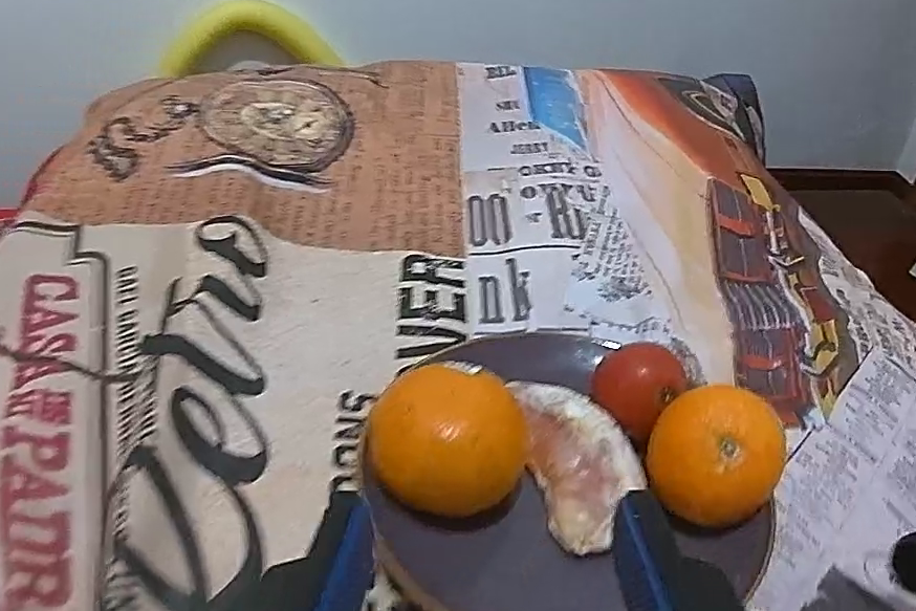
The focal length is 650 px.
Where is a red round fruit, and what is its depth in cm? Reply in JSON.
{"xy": [637, 379], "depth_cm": 30.1}
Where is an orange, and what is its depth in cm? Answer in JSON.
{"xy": [718, 441], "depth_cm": 26.4}
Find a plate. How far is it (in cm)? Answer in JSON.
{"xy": [492, 577], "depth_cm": 25.3}
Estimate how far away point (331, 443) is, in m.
0.30
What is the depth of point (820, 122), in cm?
170.5
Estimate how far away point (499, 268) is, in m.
0.42
